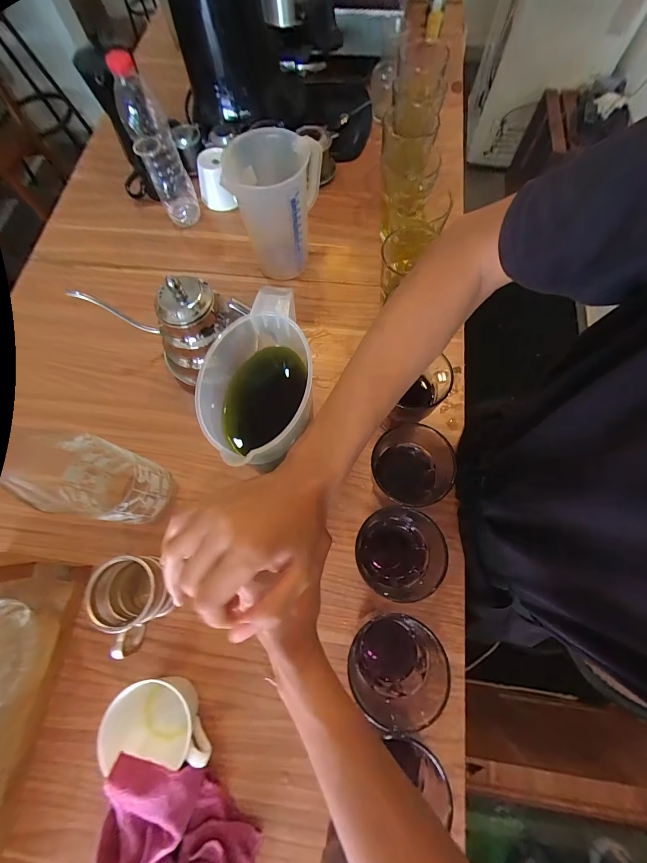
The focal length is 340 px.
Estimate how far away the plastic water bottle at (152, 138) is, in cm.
54.2
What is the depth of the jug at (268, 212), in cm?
52.6
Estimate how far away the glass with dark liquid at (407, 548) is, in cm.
40.5
